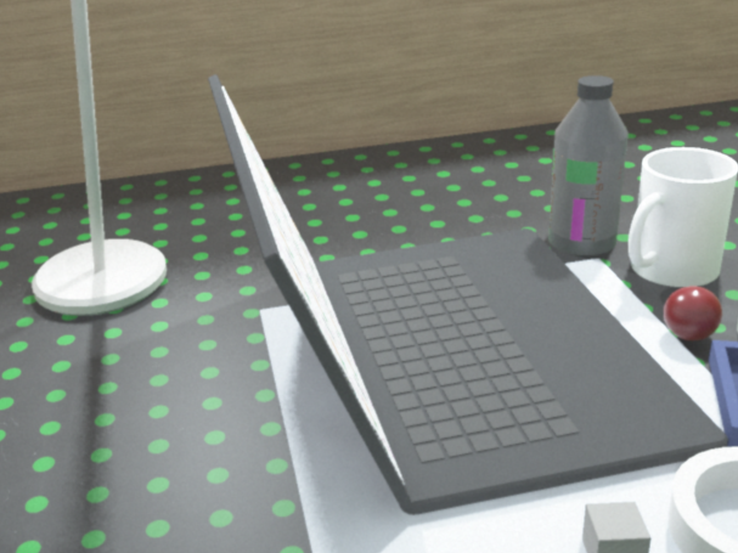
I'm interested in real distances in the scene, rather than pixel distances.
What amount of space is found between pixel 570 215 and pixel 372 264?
0.19m

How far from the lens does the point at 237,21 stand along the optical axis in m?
1.02

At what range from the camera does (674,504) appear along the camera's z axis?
0.53 meters

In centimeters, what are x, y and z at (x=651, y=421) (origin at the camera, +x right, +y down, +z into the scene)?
(19.3, 9.9, 61.5)

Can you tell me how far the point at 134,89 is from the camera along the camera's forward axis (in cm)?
103.7

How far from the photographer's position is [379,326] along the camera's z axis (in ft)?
2.40

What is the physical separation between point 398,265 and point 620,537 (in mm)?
370

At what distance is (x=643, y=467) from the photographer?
23.14 inches

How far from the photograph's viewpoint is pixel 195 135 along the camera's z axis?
1.08m

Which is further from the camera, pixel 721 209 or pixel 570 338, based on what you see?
pixel 721 209

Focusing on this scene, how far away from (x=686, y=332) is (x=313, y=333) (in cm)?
35.6

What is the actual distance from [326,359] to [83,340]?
0.35m

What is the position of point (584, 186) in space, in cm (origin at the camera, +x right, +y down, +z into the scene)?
(19.5, -8.2, 81.3)

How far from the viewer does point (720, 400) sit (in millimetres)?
640

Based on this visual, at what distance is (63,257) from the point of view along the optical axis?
85.5 cm

